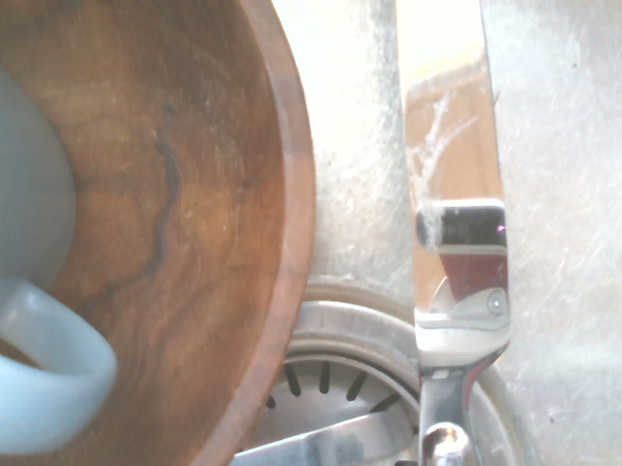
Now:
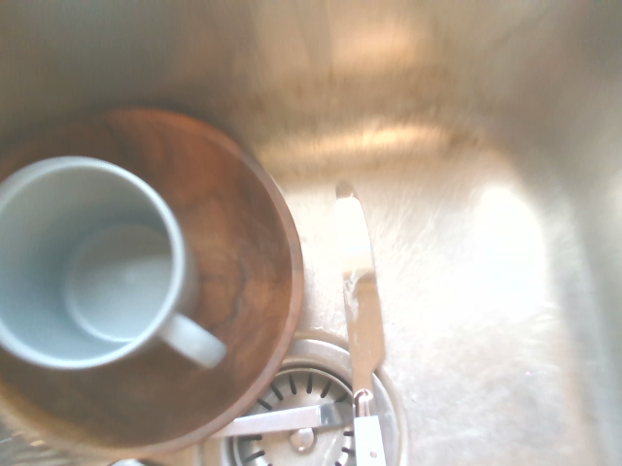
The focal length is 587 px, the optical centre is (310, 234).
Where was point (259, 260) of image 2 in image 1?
[206, 138]
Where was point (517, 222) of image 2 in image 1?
out of view
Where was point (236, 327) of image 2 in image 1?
[166, 289]
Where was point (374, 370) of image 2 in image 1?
[466, 361]
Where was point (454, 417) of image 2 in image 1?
out of view
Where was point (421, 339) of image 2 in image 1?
[564, 292]
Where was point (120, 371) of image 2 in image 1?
out of view
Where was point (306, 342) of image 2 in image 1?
[319, 307]
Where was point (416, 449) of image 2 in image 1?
out of view
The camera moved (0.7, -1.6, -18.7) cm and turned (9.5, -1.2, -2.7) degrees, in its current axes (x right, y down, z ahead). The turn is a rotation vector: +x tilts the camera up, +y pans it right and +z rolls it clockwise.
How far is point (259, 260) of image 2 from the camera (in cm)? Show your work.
In image 1: (206, 138)
Lens distortion: small
Without the rotation = (206, 138) rotated by (-9.5, 1.2, 2.7) degrees = (222, 232)
Disparity in x = 222 - 259 = -37 px
Pixels from centre = 222 - 310 = -88 px
Depth = (focal length * move right - pixels from centre * move ahead) / disparity = (587 * 0.7 - (-88) * (-18.7)) / (-37) = (410.9 - 1645.6) / (-37) = -1234.7 / (-37) = 33.4 cm
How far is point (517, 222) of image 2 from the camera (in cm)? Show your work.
In image 1: out of view, so can't triangulate
Depth ~ 35.1 cm
